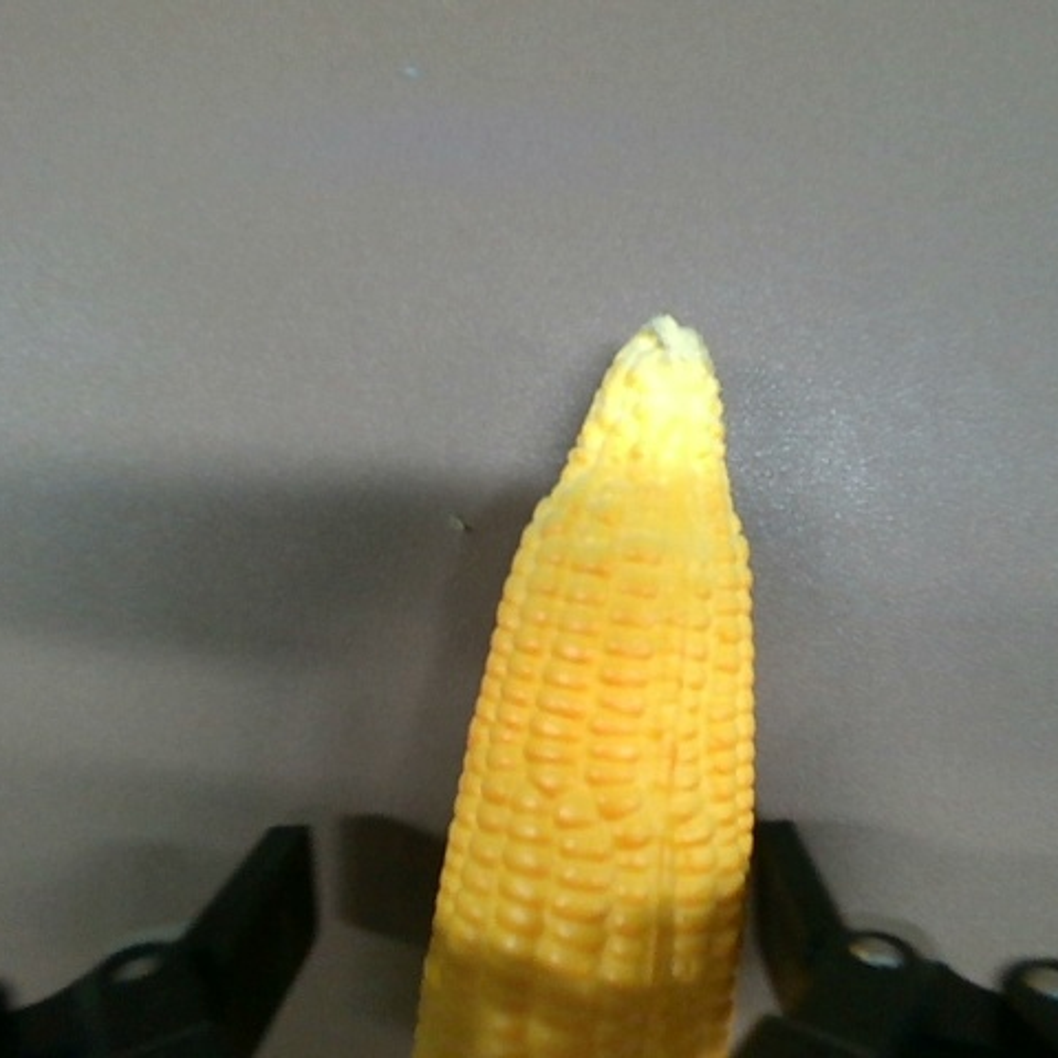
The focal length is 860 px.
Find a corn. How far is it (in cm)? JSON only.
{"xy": [620, 662], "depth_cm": 11.7}
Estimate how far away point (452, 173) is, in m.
0.147
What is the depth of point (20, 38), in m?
0.145
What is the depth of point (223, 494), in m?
0.150
